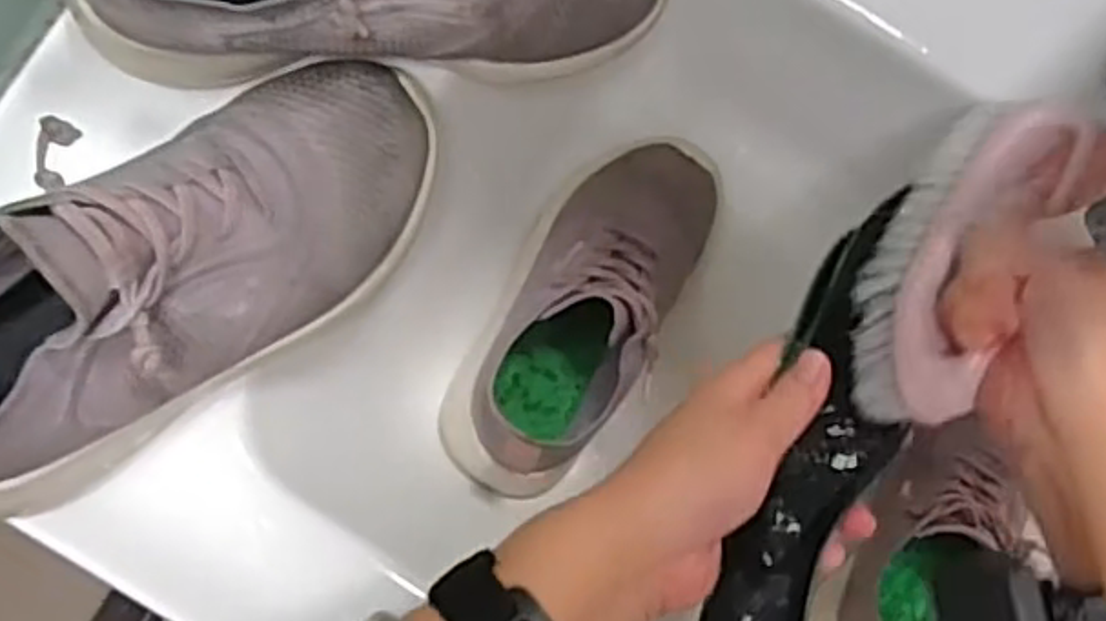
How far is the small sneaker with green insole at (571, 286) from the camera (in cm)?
51.8
